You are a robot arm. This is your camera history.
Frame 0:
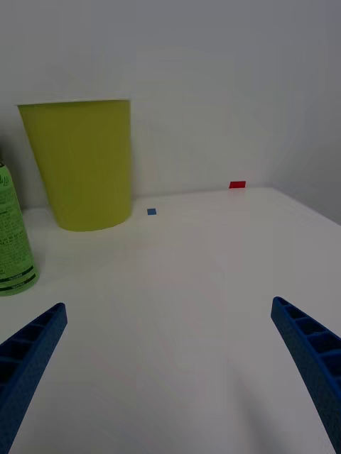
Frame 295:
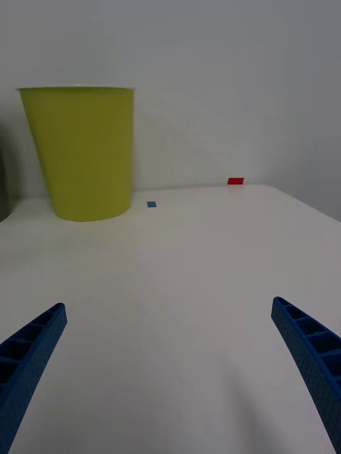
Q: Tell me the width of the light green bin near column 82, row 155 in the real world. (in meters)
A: 0.168 meters
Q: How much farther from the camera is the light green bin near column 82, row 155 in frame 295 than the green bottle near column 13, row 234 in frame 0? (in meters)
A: 0.129 meters
